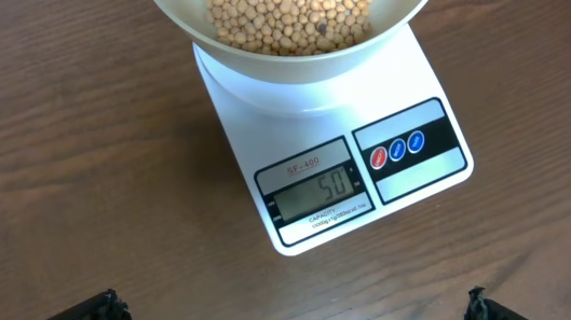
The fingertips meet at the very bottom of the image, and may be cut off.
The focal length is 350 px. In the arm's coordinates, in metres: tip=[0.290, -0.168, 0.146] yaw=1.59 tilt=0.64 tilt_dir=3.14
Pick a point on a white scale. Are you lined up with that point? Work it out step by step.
White scale: at (350, 145)
Going straight down, the gripper lands at: (293, 282)
Gap right in the picture ≈ 0.038 m
Gap up in the picture ≈ 0.093 m
Picture right, in the arm's axes = (cos(yaw), sin(yaw)) = (cos(1.59), sin(1.59)) = (-0.019, 1.000)
Picture up, in the arm's axes = (-sin(yaw), cos(yaw)) = (-1.000, -0.019)
Move = gap right × picture right + gap up × picture up = 0.038 × (-0.019, 1.000) + 0.093 × (-1.000, -0.019) = (-0.094, 0.036) m
New position = tip + move = (0.290, -0.168) + (-0.094, 0.036) = (0.196, -0.132) m
Length of the move = √((-0.094)² + 0.036²) = 0.101 m
Lined up (within 0.02 m)? 0.101 ≥ 0.02, so no
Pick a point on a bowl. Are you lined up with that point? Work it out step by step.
Bowl: at (266, 68)
Going straight down, the gripper lands at: (293, 282)
Gap right in the picture ≈ -0.015 m
Gap up in the picture ≈ 0.107 m
Picture right, in the arm's axes = (cos(yaw), sin(yaw)) = (cos(1.59), sin(1.59)) = (-0.019, 1.000)
Picture up, in the arm's axes = (-sin(yaw), cos(yaw)) = (-1.000, -0.019)
Move = gap right × picture right + gap up × picture up = -0.015 × (-0.019, 1.000) + 0.107 × (-1.000, -0.019) = (-0.107, -0.017) m
New position = tip + move = (0.290, -0.168) + (-0.107, -0.017) = (0.183, -0.185) m
Length of the move = √((-0.107)² + (-0.017)²) = 0.108 m
Lined up (within 0.02 m)? 0.108 ≥ 0.02, so no
